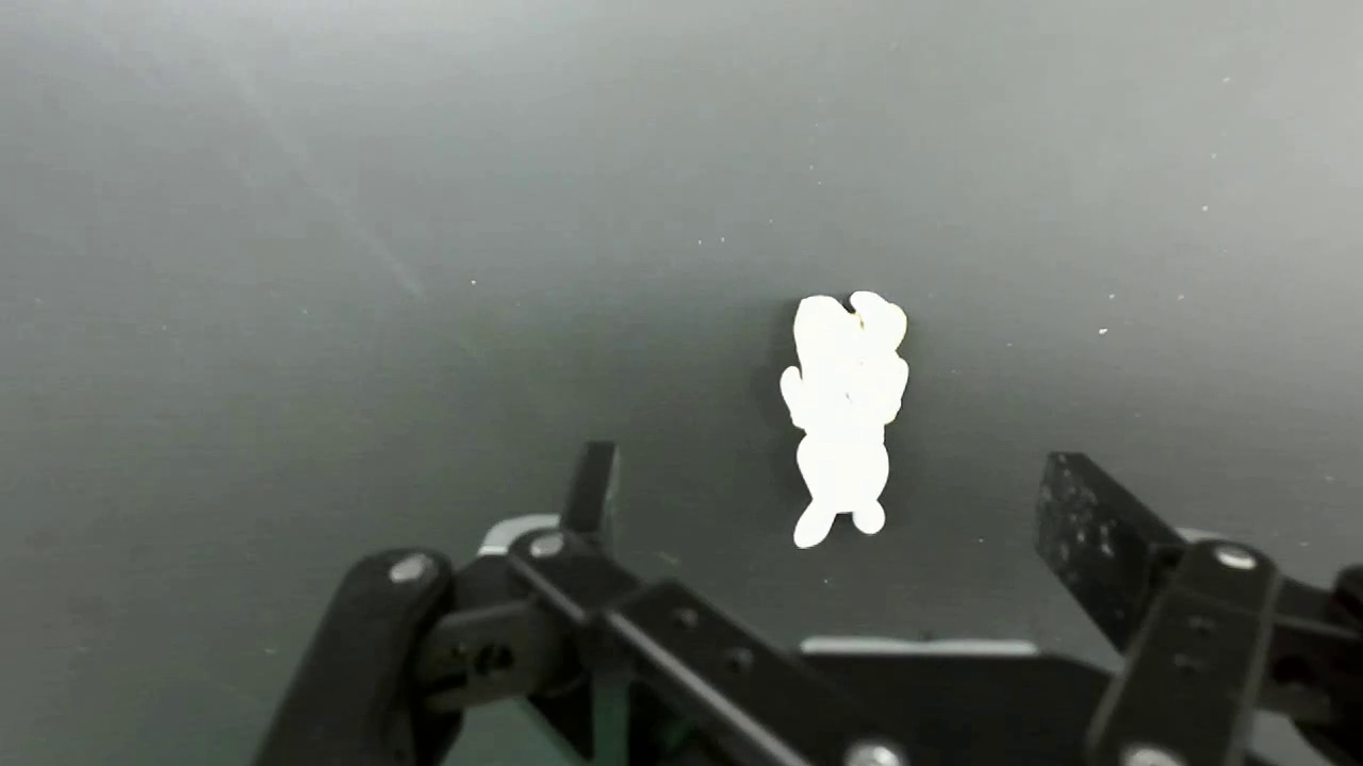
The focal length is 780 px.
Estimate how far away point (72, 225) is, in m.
0.316
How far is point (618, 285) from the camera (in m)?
0.305
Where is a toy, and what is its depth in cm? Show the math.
Location: (844, 409)
Opposite edges: (842, 305), (847, 514)
Size in the image = √((847 - 842)² + (514 - 305)²) = 209 px
Real size ≈ 8.0 cm
Depth = focal length × real size / size in the image = 780 × 8.0 / 209 = 29.9 cm
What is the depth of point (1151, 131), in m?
0.272
